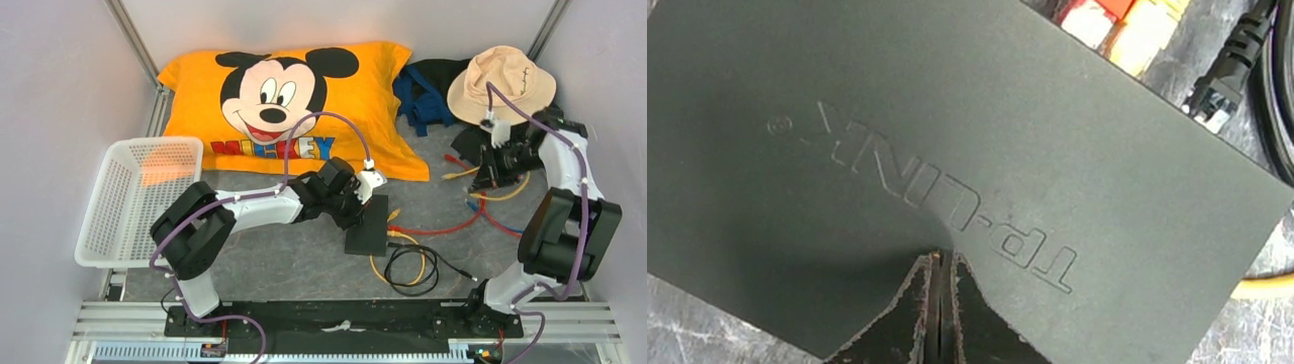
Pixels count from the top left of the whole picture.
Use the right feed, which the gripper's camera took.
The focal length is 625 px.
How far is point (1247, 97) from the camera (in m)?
0.195
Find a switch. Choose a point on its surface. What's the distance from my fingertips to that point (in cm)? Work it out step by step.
Where the fingertips would meet: at (941, 270), depth ~ 14.9 cm
Switch: at (878, 126), depth ~ 14.5 cm
Forward = object depth - fingertip depth = 14.5 - 14.9 = -0.4 cm
Right of the fingertips ~ -1.5 cm
Down from the fingertips ~ -3.4 cm
Distance = sqrt(forward**2 + right**2 + down**2) = sqrt((-0.4)**2 + (-1.5)**2 + (-3.4)**2) = 3.7 cm
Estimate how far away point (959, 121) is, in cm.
14.7
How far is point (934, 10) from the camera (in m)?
0.142
